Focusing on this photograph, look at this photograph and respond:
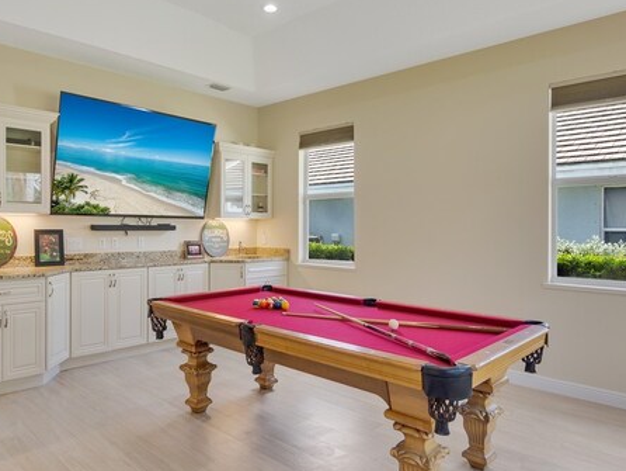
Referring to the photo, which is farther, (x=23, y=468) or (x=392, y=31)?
(x=392, y=31)

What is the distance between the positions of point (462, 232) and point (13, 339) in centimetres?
391

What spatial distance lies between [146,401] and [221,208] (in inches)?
102

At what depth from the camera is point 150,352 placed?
4.72 m

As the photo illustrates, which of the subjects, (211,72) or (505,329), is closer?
(505,329)

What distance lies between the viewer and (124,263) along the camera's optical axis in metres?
4.46

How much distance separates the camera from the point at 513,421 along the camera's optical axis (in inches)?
130

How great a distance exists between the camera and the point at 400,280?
479cm

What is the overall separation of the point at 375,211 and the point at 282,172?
1.50m

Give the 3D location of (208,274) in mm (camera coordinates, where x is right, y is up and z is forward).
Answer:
(-1195, -444, 5148)

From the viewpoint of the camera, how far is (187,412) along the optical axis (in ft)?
10.5

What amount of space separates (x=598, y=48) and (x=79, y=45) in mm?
4190

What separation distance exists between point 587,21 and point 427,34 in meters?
1.16

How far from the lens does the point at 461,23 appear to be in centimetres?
374

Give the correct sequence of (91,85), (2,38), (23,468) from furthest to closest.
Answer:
(91,85) > (2,38) > (23,468)

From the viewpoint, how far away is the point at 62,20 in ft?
11.8

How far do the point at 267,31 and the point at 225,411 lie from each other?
3.74m

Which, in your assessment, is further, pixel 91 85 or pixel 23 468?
pixel 91 85

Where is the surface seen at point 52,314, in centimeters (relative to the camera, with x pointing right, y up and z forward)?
(-220, -66, 371)

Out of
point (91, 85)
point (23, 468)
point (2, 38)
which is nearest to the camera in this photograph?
point (23, 468)

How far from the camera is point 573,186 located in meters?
3.90

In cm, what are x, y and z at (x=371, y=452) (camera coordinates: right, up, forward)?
(33, -127, 276)

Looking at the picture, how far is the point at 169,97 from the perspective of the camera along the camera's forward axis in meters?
5.06
